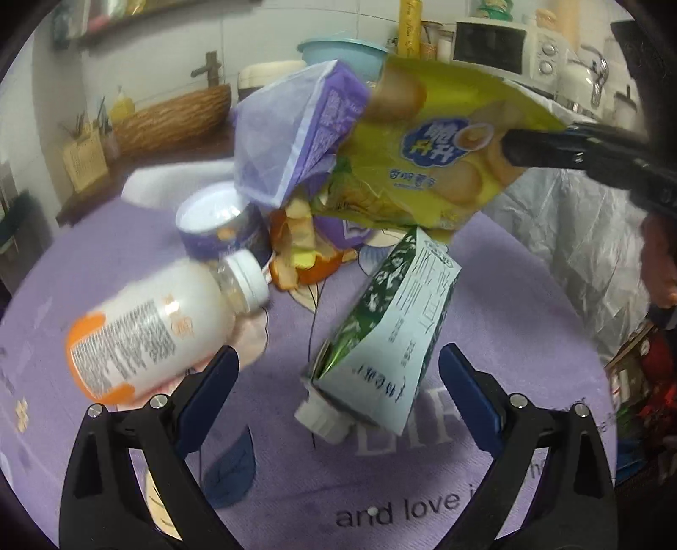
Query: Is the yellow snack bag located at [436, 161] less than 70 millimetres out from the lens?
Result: Nope
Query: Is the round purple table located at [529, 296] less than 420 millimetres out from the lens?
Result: Yep
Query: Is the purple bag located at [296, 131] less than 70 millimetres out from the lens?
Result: Nope
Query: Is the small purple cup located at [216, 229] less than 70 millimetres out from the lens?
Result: Nope
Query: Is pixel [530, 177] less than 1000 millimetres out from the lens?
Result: Yep
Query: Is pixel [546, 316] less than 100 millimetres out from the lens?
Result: Nope
